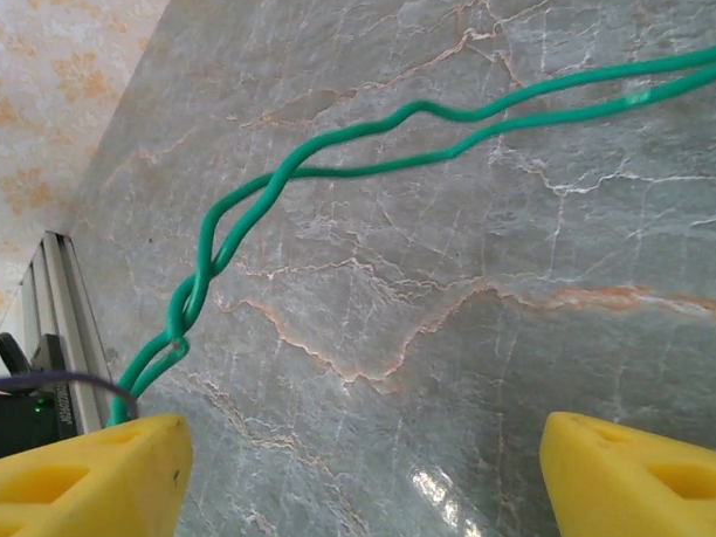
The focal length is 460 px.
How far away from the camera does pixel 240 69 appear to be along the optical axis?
0.291m

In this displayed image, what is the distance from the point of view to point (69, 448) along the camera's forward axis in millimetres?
76

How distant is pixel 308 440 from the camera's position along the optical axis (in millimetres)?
156

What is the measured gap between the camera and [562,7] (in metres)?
0.137

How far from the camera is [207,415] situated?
202 millimetres

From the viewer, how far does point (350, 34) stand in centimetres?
21.4

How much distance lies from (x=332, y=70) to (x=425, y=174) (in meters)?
0.092

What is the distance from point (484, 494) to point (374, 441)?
3.7cm

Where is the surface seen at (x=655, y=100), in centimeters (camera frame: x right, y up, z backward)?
(7.3, 4.1, -11.0)

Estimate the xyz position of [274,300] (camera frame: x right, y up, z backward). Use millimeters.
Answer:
(-35, -13, -193)

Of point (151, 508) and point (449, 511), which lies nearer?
point (151, 508)

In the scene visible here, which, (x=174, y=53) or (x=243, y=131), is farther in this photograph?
(x=174, y=53)

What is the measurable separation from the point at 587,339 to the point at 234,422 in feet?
0.461

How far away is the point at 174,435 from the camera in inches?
3.49

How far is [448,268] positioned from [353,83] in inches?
4.20

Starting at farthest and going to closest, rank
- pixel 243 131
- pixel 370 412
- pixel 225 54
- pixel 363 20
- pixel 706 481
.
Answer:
pixel 225 54 > pixel 243 131 > pixel 363 20 > pixel 370 412 > pixel 706 481

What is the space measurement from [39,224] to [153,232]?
1.091 feet

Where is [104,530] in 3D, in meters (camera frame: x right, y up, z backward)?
(-0.037, -0.038, -0.067)

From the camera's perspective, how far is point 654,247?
101mm

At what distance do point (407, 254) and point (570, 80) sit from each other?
70mm

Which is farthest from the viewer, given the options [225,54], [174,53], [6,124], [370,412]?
[6,124]

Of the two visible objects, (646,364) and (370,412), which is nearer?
(646,364)

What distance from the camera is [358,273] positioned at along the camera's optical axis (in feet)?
0.536
